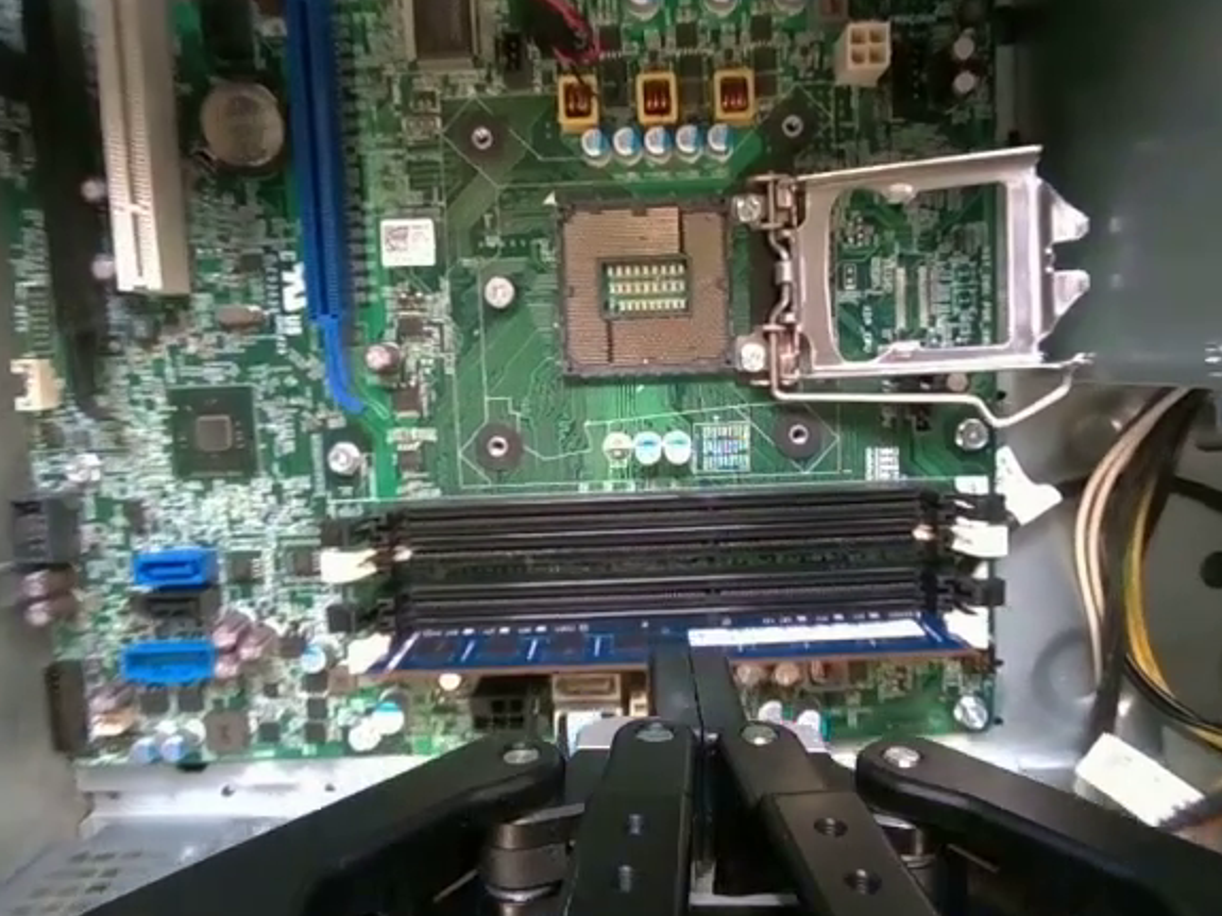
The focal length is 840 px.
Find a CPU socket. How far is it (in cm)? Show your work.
Pixel: (647, 287)
Edge pixels: (643, 207), (647, 375)
Apparent span = sqrt((647 - 643)^2 + (375 - 207)^2) = 168 px
Actual span: about 4.1 cm
Depth = focal length * actual span / apparent span = 840 * 4.1 / 168 = 20.5 cm
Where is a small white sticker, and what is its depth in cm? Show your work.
Pixel: (409, 243)
Edge pixels: (381, 244), (435, 241)
Apparent span = sqrt((435 - 381)^2 + (244 - 241)^2) = 54 px
Actual span: about 1.3 cm
Depth = focal length * actual span / apparent span = 840 * 1.3 / 54 = 20.2 cm
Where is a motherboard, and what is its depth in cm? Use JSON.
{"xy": [523, 381], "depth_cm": 20.9}
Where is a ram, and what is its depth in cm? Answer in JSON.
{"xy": [587, 647], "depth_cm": 19.7}
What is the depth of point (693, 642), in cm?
19.4
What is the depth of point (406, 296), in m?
0.207
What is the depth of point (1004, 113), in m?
0.203
